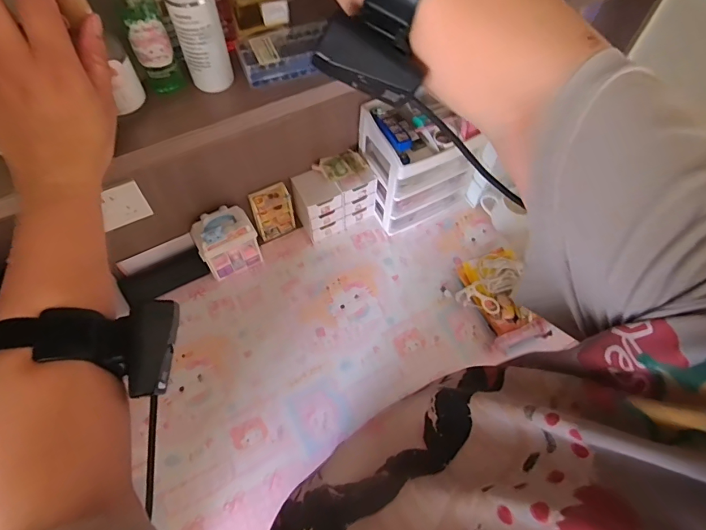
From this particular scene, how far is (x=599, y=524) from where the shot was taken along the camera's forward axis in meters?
0.179

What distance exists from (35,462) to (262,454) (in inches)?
20.68

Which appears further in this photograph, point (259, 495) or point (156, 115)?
point (259, 495)

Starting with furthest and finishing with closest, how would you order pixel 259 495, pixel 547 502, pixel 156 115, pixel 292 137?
pixel 292 137
pixel 259 495
pixel 156 115
pixel 547 502

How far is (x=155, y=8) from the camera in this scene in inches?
13.67

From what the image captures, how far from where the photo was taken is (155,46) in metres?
0.361

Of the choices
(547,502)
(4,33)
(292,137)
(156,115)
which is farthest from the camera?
(292,137)

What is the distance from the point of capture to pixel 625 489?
0.190 meters

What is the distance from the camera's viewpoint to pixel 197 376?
77.6 cm

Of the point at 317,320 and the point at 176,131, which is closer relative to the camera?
the point at 176,131

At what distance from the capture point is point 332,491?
0.944ft

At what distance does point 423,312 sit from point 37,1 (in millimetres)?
727

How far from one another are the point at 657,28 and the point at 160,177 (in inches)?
32.76

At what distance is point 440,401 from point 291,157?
0.656 metres

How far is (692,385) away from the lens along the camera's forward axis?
185 millimetres

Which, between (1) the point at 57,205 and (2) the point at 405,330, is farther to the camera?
(2) the point at 405,330

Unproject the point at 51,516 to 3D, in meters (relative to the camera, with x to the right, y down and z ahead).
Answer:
(-0.168, 0.140, 0.235)

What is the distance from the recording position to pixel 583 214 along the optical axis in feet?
0.769

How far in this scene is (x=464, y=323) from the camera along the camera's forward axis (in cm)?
84.0

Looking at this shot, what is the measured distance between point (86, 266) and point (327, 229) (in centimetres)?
63.9

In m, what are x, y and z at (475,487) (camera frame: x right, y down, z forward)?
(0.065, 0.118, 0.224)

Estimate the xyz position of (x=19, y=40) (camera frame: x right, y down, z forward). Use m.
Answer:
(-0.214, -0.144, 0.270)

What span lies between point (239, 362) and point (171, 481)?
215 millimetres
